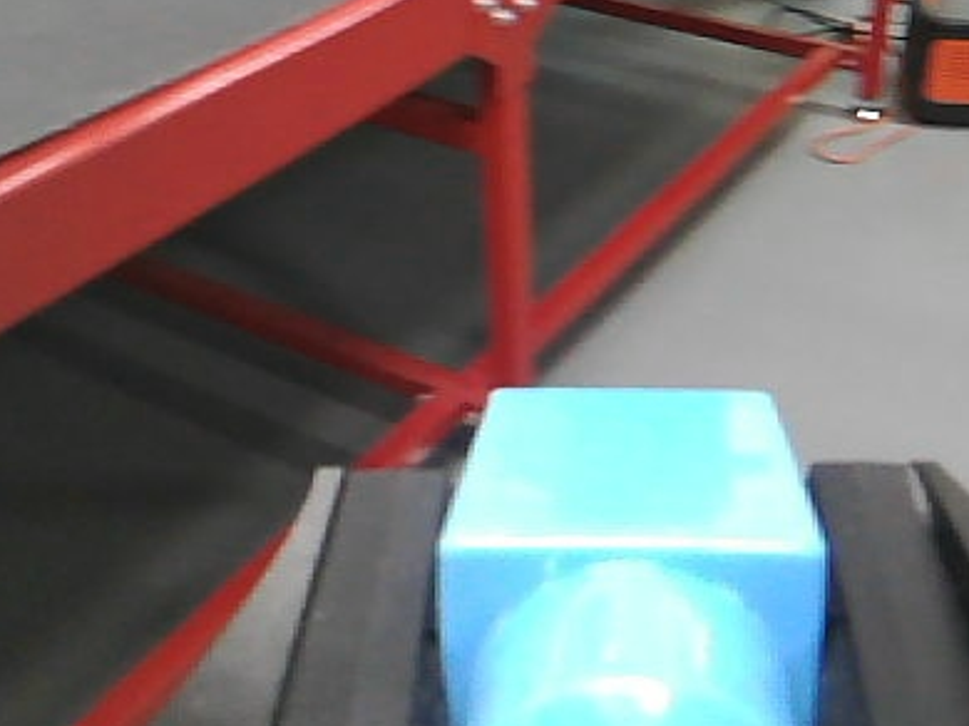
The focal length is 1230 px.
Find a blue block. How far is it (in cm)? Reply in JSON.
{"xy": [624, 503], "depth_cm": 10.2}
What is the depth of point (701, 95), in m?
2.790
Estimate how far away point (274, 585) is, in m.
0.101
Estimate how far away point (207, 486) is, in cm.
168.3
